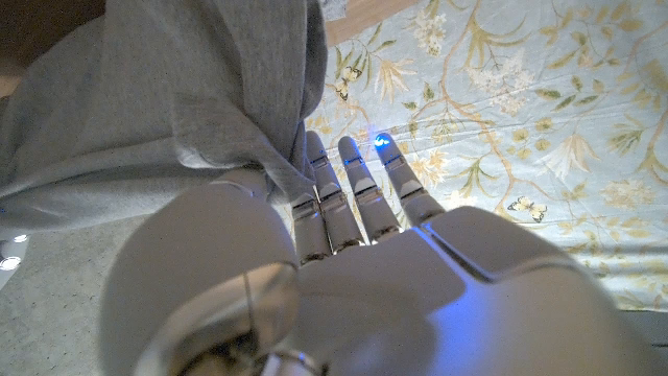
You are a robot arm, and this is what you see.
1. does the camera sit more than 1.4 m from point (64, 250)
No
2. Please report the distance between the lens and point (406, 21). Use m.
0.574 m
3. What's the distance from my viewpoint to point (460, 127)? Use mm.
605 mm
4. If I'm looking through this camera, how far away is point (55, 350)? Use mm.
633 mm
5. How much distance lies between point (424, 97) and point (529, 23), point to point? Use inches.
9.5 in
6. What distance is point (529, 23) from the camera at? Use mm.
507 mm
